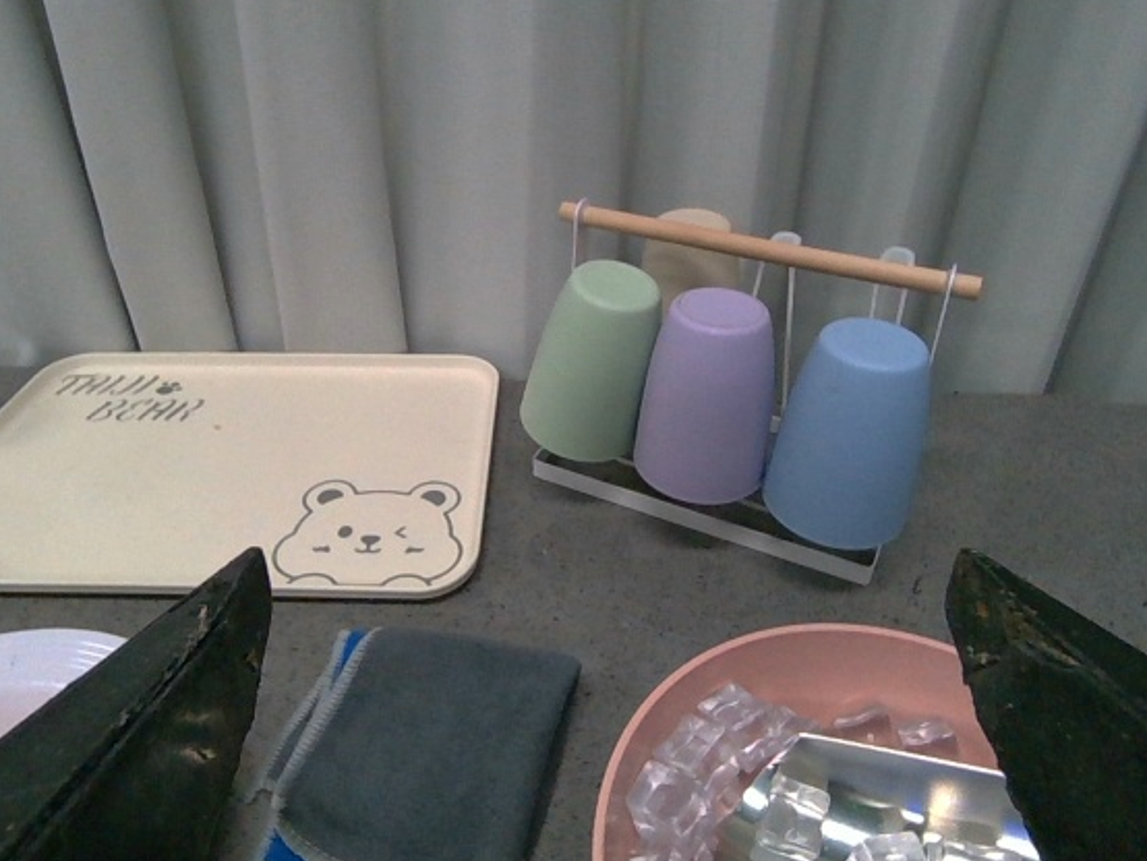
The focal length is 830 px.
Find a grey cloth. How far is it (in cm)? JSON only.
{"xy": [410, 766], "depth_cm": 36.8}
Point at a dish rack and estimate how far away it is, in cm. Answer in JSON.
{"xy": [746, 524], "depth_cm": 50.4}
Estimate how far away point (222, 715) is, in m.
0.09
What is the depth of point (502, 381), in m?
0.69
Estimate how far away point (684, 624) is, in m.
0.46
